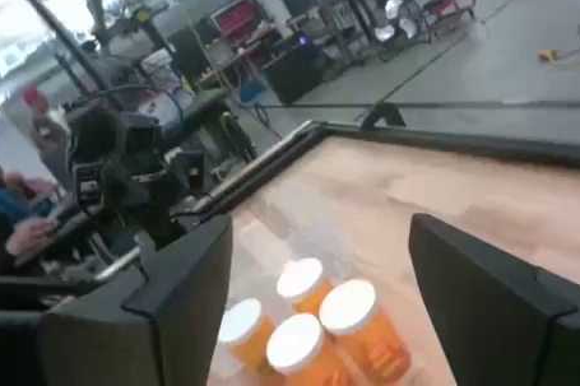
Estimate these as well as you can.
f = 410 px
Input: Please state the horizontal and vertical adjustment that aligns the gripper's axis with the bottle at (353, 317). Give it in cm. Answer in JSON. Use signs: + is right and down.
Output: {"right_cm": 3.8, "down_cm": 14.7}
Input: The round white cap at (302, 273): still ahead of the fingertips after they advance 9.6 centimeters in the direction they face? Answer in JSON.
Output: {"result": true}
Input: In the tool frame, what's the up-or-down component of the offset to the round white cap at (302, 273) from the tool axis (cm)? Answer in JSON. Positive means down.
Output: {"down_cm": 16.2}
